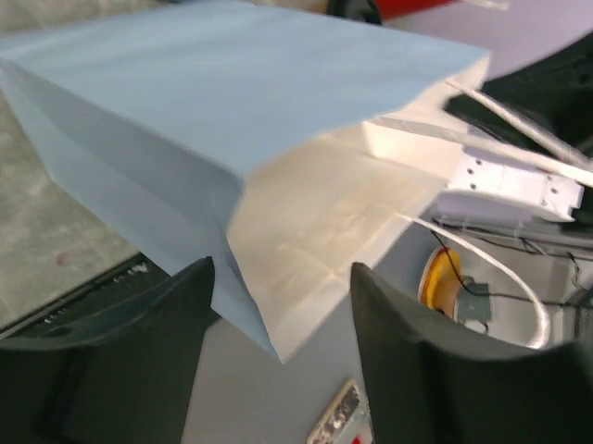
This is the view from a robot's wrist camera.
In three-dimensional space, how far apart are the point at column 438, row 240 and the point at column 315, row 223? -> 28.9 inches
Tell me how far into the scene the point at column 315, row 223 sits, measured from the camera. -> 9.9 inches
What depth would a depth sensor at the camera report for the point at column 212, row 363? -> 18.1 inches
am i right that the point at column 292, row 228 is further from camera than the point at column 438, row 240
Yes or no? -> no
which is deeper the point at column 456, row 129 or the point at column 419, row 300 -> the point at column 419, row 300
